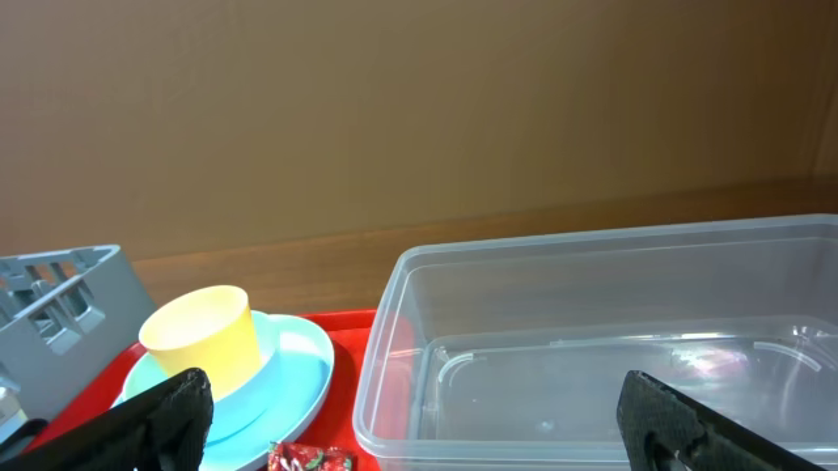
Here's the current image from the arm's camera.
(1) With axes x right, y down, z forward, give the vector in cm that goes from the camera to the yellow cup.
Solution: [-15.8, 7.3, 31.1]
